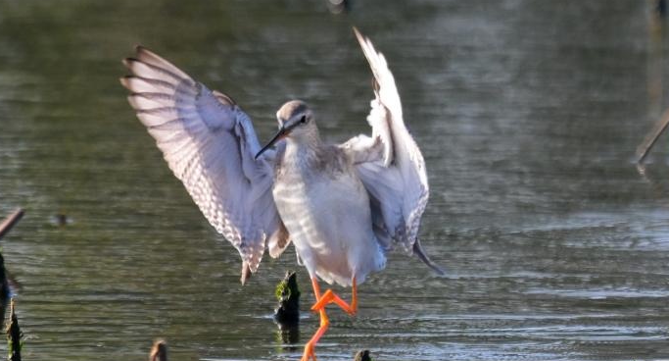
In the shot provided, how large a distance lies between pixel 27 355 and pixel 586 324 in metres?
3.65

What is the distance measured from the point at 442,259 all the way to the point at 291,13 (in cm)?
2358

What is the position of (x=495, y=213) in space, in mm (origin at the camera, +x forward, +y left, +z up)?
(28029, -1298, -265)

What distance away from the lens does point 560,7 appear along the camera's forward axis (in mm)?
49261

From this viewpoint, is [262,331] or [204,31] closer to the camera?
[262,331]

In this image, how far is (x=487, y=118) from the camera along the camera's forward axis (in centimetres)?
3516

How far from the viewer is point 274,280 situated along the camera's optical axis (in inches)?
975

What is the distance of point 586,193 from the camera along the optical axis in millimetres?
29436

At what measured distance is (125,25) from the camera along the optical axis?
45.8 m

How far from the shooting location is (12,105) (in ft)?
118

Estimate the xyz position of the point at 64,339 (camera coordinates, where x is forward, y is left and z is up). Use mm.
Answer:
(21174, 1654, -974)

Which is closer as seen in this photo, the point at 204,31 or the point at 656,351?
the point at 656,351

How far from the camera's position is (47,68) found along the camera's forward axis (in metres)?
40.1

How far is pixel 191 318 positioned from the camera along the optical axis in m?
22.3

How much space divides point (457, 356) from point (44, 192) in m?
9.39

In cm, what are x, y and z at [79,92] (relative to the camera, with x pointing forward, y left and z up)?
(3761, 277, 95)

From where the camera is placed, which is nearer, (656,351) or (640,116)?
(656,351)

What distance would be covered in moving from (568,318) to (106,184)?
334 inches

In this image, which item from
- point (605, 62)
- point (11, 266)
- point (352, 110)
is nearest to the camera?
point (11, 266)

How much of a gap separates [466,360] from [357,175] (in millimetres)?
1283

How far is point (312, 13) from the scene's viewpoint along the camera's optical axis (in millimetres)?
48882

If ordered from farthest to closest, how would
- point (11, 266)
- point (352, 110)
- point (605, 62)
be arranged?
point (605, 62), point (352, 110), point (11, 266)

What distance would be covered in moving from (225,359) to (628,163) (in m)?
12.0
